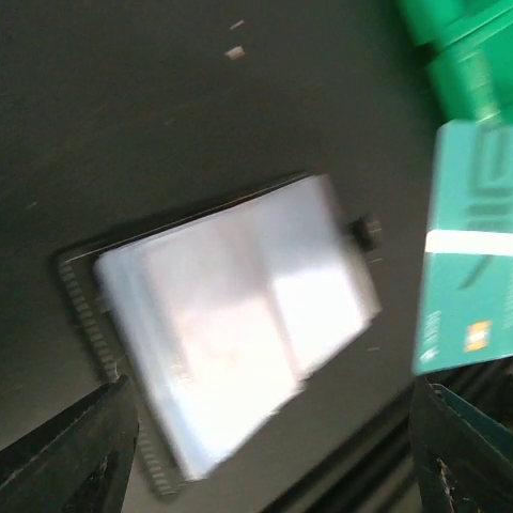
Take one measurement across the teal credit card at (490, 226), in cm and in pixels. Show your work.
True size ≈ 8.4 cm
Opposite edges: (476, 362), (502, 127)
Size in the image = √((502 - 476)² + (362 - 127)²) = 236 px
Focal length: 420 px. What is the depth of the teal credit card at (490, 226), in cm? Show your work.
Distance from the camera = focal length × true size / size in the image = 420 × 8.4 / 236 = 14.9 cm
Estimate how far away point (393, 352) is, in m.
0.291
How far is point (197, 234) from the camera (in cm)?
17.6
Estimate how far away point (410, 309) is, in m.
0.315
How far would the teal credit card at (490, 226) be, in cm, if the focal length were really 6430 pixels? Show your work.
Distance from the camera = focal length × true size / size in the image = 6430 × 8.4 / 236 = 228.9 cm
